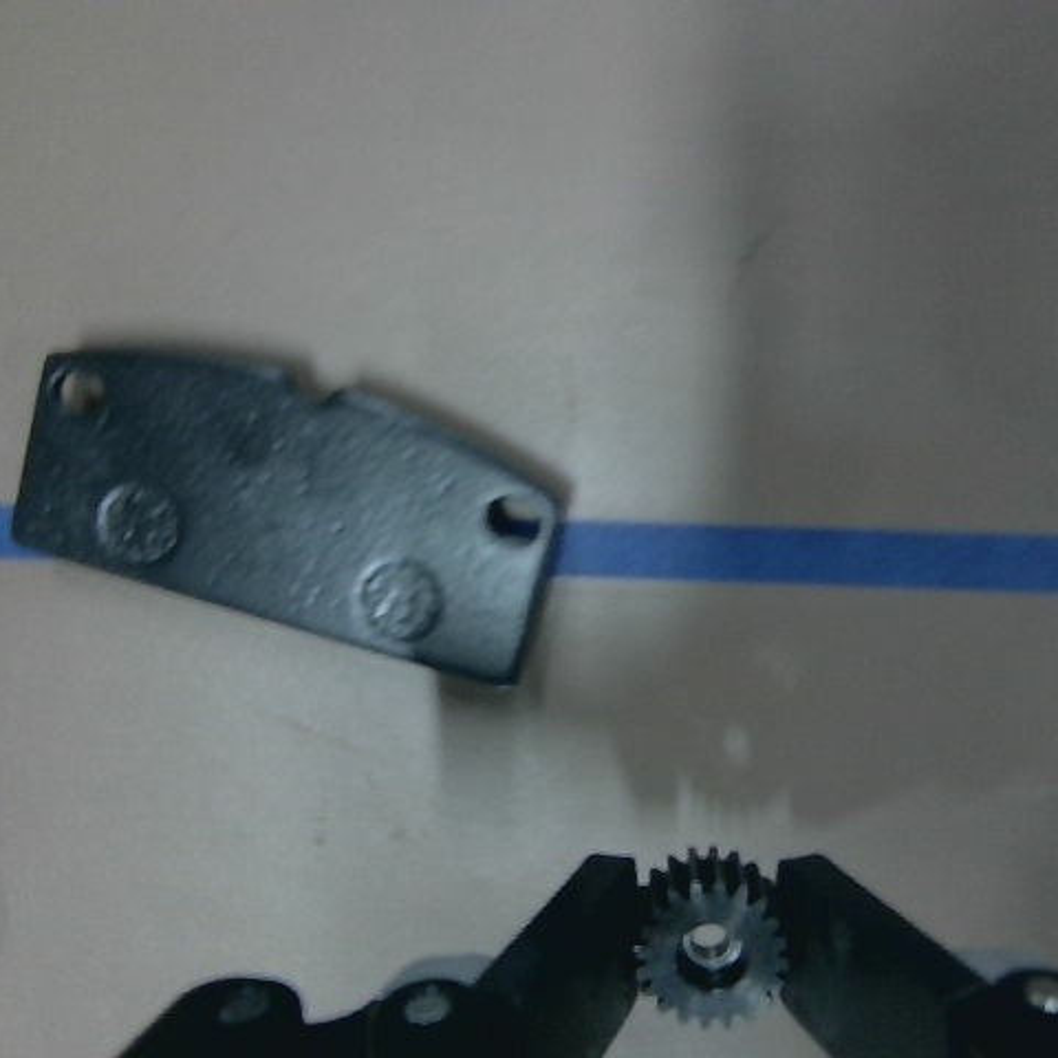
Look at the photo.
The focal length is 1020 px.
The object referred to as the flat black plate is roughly 9.0 centimetres long.
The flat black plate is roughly 3.9 centimetres across.
